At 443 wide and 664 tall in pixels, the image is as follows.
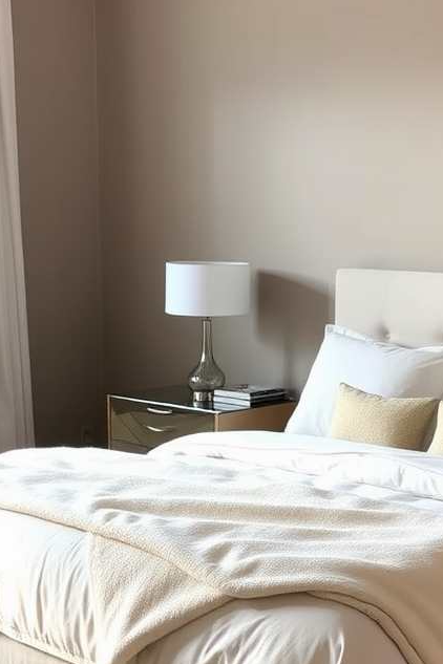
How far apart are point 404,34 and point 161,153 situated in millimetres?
1478

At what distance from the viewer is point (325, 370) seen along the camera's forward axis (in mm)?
4581

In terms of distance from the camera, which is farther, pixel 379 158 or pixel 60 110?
pixel 60 110

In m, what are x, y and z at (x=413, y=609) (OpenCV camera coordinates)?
(0.40, 0.57, 2.57)

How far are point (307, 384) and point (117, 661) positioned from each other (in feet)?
7.07

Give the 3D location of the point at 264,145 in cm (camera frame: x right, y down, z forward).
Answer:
(18, -79, 543)

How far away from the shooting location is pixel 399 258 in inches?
194

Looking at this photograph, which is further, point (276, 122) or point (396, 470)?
point (276, 122)

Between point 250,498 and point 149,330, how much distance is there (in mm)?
2803

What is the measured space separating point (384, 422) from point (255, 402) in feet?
3.46

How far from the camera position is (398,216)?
16.1 feet

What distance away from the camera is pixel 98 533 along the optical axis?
3.06 m

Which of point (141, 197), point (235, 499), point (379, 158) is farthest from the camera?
point (141, 197)

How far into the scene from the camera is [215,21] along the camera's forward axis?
560 centimetres

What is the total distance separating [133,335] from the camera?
6100 millimetres

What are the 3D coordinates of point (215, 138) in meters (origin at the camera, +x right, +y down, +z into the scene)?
(-0.02, -0.85, 5.65)

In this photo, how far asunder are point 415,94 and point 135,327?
1913 mm

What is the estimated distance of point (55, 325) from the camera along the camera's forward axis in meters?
6.09

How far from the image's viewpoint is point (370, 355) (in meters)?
4.48

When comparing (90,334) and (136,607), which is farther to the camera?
(90,334)

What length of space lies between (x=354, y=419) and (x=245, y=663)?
5.52 feet

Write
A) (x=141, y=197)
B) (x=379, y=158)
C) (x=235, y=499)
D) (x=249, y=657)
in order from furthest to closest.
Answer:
(x=141, y=197) > (x=379, y=158) > (x=235, y=499) > (x=249, y=657)

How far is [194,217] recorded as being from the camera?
5.77m
